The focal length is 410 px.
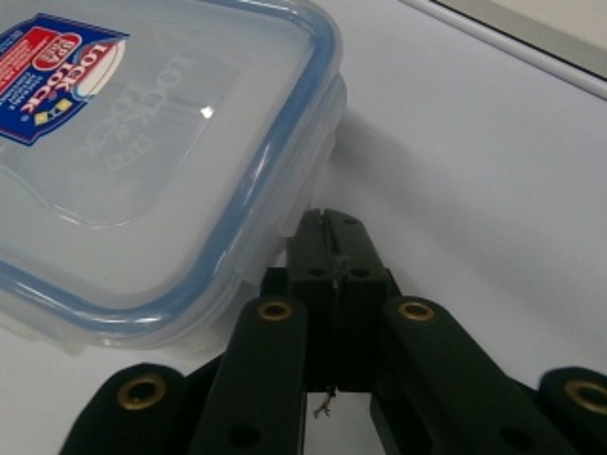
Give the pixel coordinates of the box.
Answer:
(97, 150)

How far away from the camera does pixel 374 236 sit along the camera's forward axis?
0.126 meters

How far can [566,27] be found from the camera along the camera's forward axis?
0.145 metres

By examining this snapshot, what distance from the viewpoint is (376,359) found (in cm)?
8.0

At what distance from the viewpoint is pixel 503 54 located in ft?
0.525

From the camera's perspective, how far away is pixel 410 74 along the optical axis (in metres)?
0.158

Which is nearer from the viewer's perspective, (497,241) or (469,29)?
(497,241)

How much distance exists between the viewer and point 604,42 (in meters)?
0.140

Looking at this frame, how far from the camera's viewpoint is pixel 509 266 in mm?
120

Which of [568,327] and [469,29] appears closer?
[568,327]

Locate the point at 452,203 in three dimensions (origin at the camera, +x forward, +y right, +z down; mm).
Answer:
(130, 46, -7)

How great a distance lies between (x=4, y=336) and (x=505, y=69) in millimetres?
190

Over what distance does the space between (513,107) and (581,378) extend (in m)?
0.111

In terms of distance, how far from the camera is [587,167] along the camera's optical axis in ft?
0.440

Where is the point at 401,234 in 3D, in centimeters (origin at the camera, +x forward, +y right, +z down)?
(12.6, 2.9, 0.2)

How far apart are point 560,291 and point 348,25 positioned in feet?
0.419

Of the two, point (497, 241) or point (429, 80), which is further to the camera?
point (429, 80)
